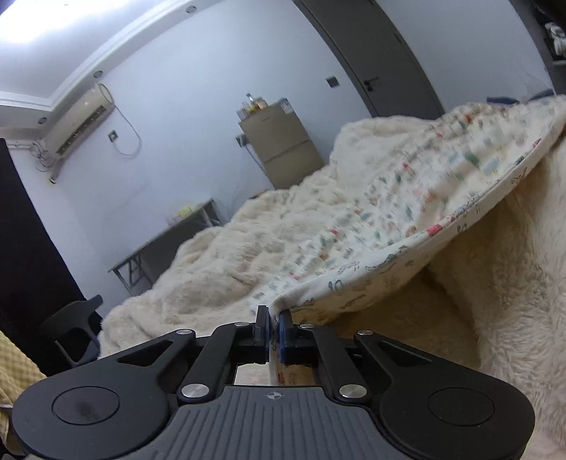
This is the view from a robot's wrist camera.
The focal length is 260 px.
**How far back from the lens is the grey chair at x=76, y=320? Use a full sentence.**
The camera is separated from the grey chair at x=76, y=320 by 38.3 inches.

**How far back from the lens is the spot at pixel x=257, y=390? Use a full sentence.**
The camera is separated from the spot at pixel x=257, y=390 by 2.4 inches.

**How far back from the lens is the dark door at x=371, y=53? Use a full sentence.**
The camera is separated from the dark door at x=371, y=53 by 64.4 inches.

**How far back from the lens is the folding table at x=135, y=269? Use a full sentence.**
The camera is separated from the folding table at x=135, y=269 by 80.1 inches.

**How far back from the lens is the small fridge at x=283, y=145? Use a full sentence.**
The camera is separated from the small fridge at x=283, y=145 by 64.7 inches.

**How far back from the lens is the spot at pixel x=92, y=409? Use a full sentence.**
The camera is separated from the spot at pixel x=92, y=409 by 1.7 inches.

